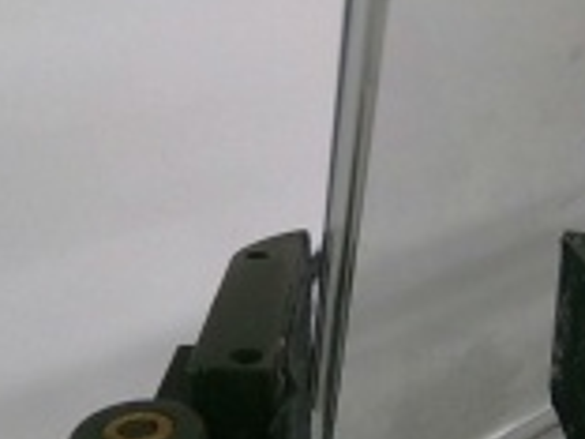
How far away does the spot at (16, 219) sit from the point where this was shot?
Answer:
177 millimetres
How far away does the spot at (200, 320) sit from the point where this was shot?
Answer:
182 millimetres
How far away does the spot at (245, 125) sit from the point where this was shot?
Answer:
204 millimetres
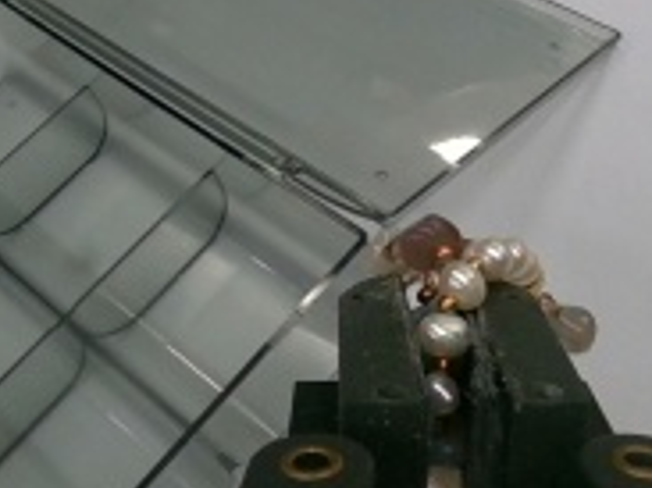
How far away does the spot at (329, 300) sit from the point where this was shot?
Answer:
226 millimetres
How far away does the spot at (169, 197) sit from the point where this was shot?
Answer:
257 millimetres
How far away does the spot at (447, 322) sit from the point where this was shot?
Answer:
83 millimetres
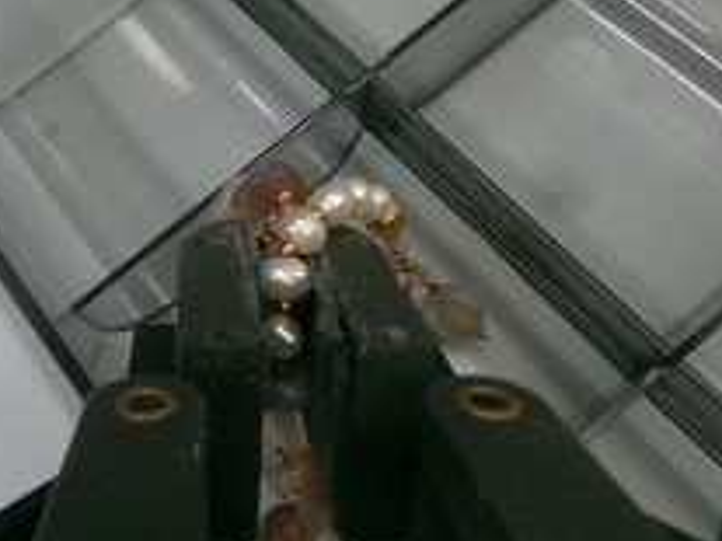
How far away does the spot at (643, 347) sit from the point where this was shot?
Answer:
113 millimetres
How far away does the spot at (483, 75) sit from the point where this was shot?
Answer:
147 millimetres
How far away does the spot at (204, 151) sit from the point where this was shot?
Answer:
142 millimetres
